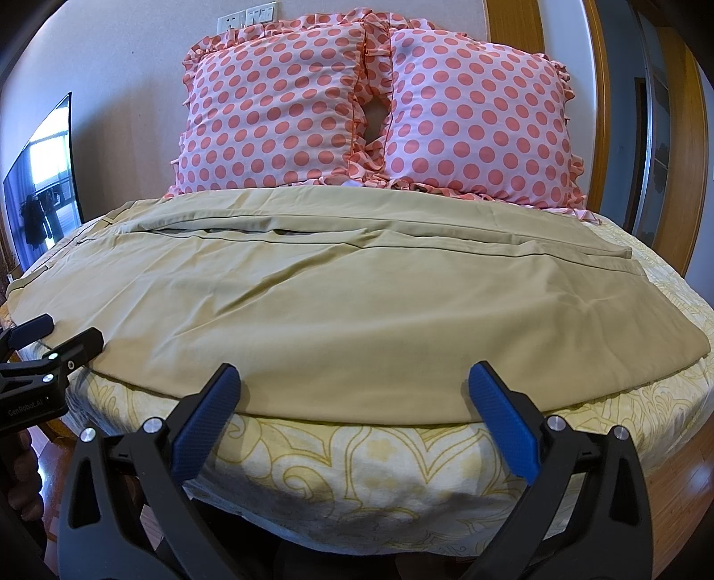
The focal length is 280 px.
**Question:** What's the depth to the pillows seen at 316,108, in centimetres?
**Answer:** 44 cm

**Question:** What's the depth to the bed seen at 357,464, in centimetres?
**Answer:** 8 cm

**Question:** What's the depth to the spot at pixel 502,497, in centimetres?
**Answer:** 7 cm

**Question:** What's the depth to the spot at pixel 350,487, in centimetres?
**Answer:** 8 cm

**Question:** What's the depth to the spot at pixel 200,310, in centimetres?
**Answer:** 16 cm

